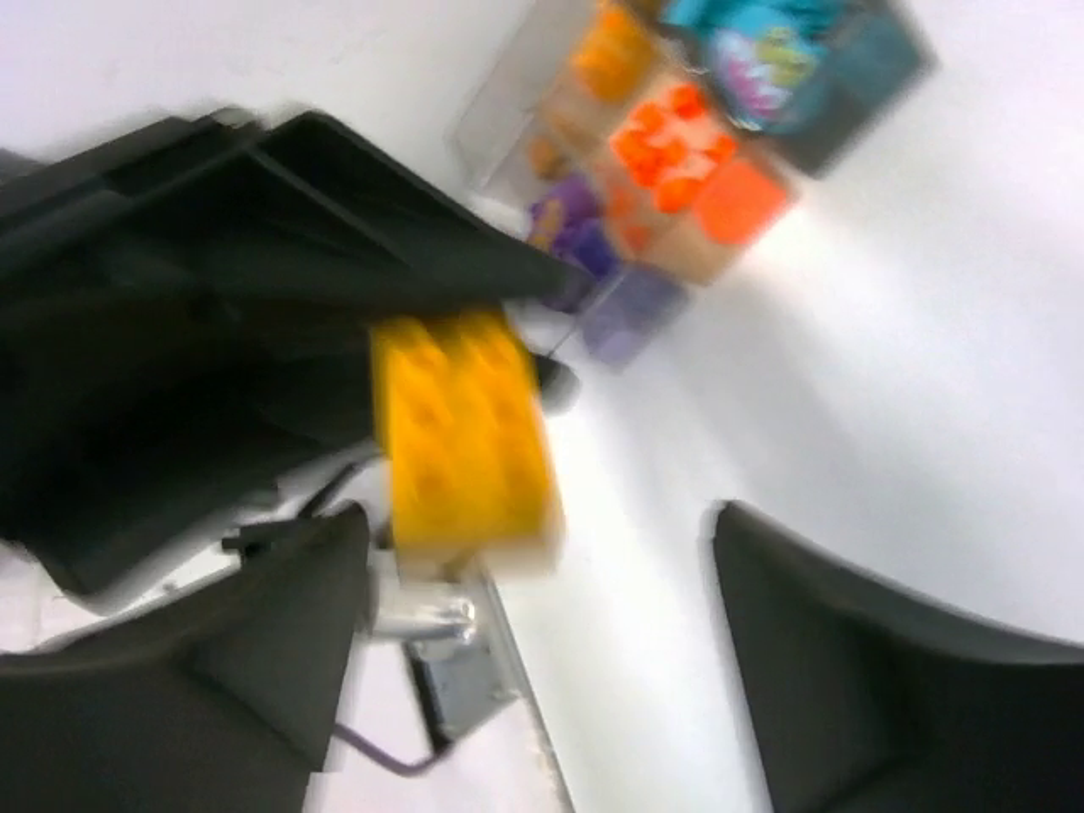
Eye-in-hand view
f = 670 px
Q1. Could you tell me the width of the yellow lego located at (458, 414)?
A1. 31 millimetres

